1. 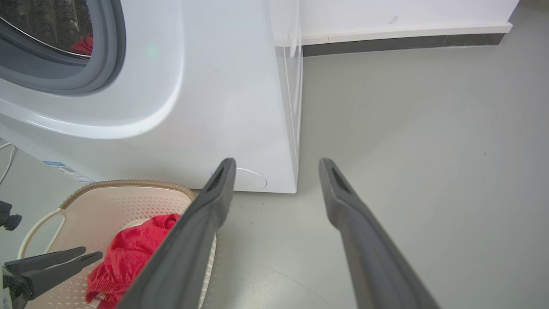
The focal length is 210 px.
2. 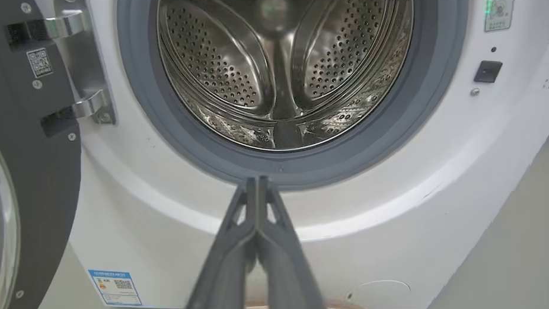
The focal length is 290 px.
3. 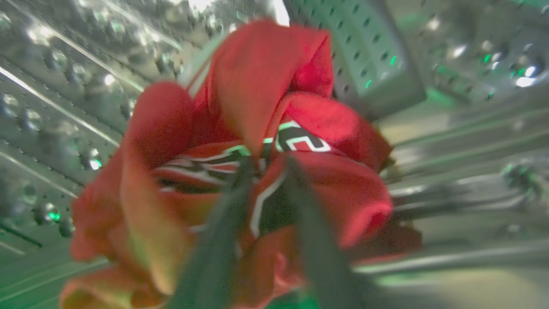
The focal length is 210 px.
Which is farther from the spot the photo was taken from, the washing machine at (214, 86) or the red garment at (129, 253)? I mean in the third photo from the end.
red garment
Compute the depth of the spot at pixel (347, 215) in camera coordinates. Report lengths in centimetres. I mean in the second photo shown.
42.2
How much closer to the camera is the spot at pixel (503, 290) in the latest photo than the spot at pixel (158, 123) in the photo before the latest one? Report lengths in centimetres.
17.9
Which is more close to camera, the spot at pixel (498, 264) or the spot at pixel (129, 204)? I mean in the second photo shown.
spot at pixel (129, 204)
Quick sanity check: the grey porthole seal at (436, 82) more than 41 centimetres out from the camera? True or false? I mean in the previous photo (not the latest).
false
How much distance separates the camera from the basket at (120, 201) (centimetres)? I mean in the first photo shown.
44.3
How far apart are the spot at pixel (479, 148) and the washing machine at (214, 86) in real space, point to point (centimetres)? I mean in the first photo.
61.2
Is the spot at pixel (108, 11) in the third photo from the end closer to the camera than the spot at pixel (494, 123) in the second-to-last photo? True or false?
true
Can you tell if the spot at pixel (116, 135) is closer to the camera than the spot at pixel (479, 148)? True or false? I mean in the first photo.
true
